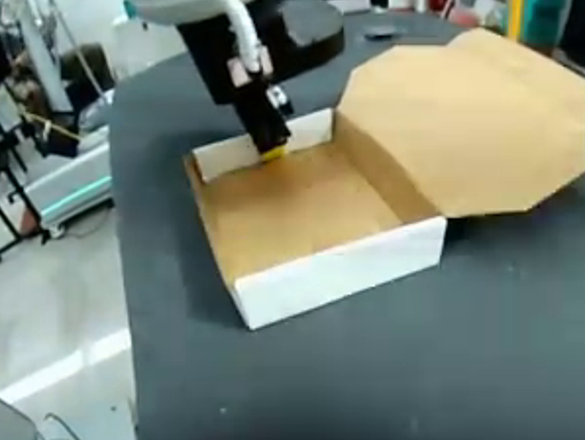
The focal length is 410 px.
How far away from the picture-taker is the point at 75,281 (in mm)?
1472

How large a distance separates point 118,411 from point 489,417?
0.99m

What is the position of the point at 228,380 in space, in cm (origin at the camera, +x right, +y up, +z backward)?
(-4.0, -9.7, -23.7)

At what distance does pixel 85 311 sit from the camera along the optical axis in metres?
1.34

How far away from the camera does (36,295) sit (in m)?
1.46

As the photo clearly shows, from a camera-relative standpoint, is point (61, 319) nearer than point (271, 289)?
No

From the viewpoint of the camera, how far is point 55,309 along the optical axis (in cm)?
138.2

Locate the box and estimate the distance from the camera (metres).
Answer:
(311, 209), 0.344 metres

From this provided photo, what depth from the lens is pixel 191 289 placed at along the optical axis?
0.30 meters

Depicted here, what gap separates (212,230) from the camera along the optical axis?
1.081 feet

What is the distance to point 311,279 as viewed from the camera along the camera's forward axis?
0.834 feet

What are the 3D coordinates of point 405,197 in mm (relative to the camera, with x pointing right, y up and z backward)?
(85, 19, -308)

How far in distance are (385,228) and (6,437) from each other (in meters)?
1.03

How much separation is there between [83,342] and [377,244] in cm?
130.0

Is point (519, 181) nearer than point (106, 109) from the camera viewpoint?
Yes

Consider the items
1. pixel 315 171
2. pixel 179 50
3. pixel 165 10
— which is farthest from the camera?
pixel 179 50

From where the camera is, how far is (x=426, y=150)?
30.4 cm

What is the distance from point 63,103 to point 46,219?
57.2 centimetres
